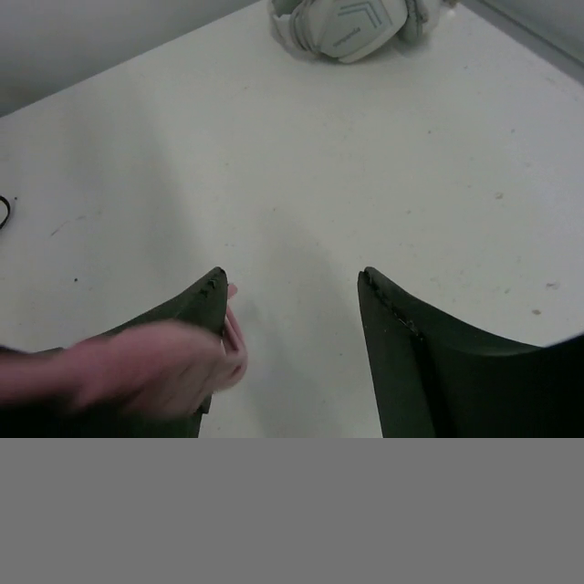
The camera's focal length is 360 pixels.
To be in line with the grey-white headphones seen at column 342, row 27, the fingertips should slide 5.6 centimeters to the right.
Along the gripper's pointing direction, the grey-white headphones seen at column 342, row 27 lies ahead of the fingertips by 34.4 centimeters.
